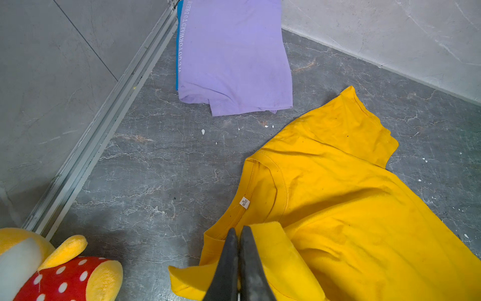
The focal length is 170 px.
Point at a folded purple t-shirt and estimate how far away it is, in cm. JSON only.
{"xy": [233, 57], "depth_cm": 33.8}
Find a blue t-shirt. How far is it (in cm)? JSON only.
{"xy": [181, 52], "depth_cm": 32.0}
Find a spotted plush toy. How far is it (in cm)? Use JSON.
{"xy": [65, 270], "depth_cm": 20.3}
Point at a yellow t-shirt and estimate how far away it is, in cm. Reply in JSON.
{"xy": [351, 209], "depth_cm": 30.0}
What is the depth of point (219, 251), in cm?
25.2
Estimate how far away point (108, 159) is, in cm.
29.4
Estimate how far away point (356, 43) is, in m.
0.44
